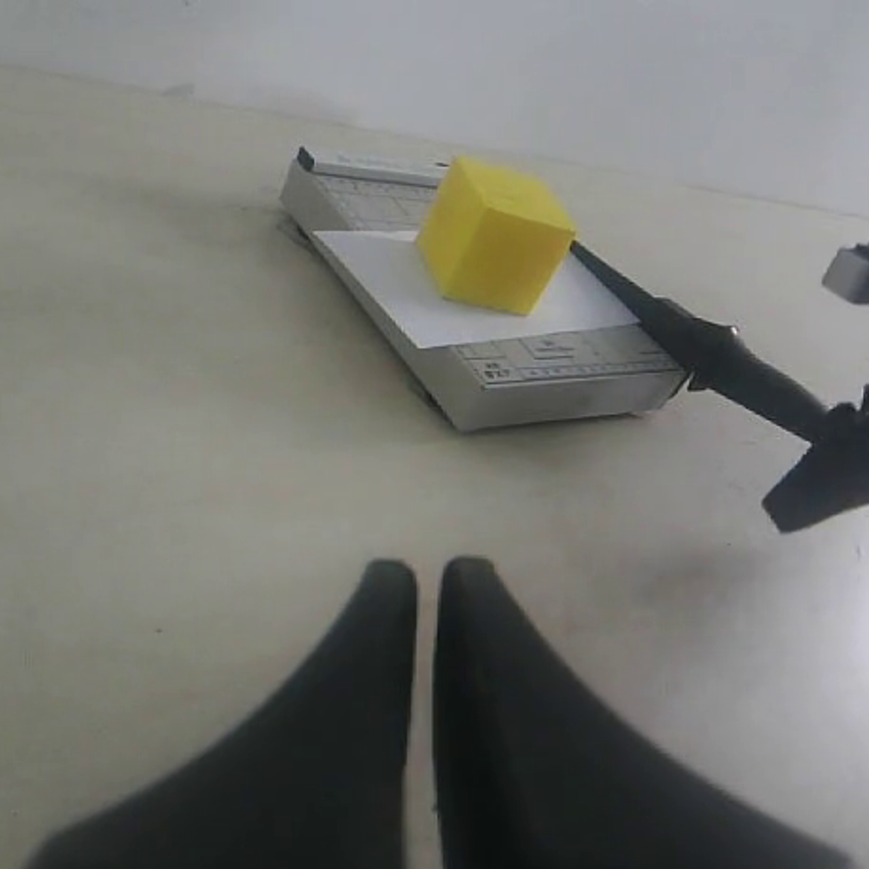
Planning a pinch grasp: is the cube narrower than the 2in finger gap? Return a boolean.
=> False
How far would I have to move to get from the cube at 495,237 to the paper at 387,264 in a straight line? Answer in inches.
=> 2.7
